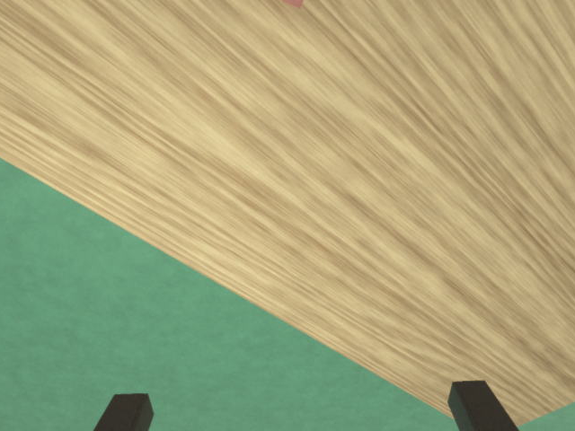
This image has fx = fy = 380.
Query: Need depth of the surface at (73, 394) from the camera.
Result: 175.5 centimeters
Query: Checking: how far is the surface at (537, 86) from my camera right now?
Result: 30.8 centimeters
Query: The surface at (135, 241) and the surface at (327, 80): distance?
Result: 110.4 centimeters
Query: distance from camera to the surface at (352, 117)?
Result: 32.5 centimeters
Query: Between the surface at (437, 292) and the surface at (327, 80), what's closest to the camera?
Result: the surface at (327, 80)
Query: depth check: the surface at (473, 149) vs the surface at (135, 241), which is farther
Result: the surface at (135, 241)
